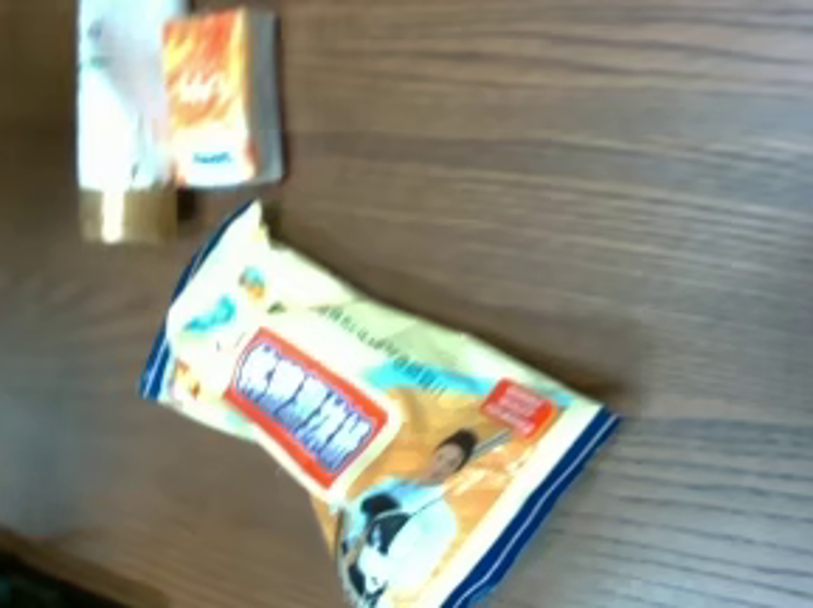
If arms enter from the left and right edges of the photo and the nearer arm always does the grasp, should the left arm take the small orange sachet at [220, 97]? yes
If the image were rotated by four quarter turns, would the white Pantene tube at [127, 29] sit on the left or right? left
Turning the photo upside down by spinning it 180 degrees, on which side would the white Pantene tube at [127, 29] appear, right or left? right
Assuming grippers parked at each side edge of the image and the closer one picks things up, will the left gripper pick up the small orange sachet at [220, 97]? yes
